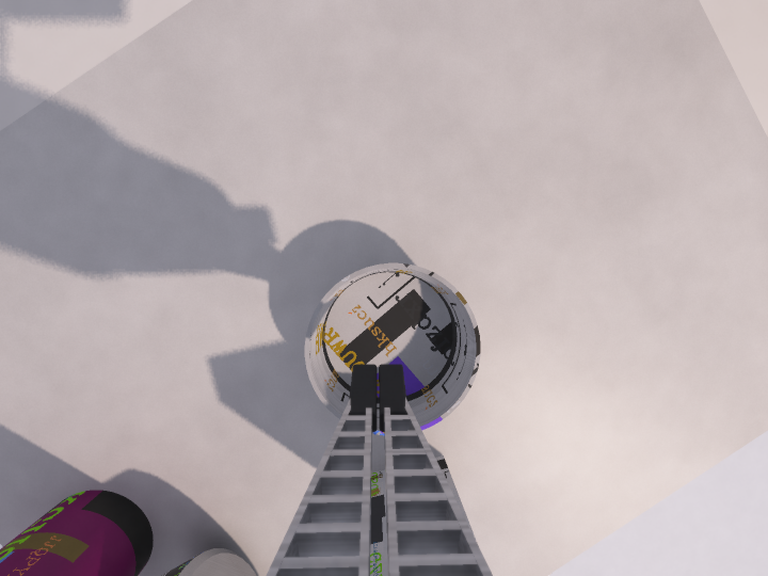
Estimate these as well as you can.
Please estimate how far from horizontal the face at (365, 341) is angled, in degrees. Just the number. 0
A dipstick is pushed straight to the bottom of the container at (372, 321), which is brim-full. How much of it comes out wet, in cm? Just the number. 3
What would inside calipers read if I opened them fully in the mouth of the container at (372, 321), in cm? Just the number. 8
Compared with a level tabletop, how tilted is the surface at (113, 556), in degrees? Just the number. 90
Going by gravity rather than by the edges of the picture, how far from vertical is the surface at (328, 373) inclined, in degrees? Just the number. 6
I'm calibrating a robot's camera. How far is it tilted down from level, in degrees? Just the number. 84
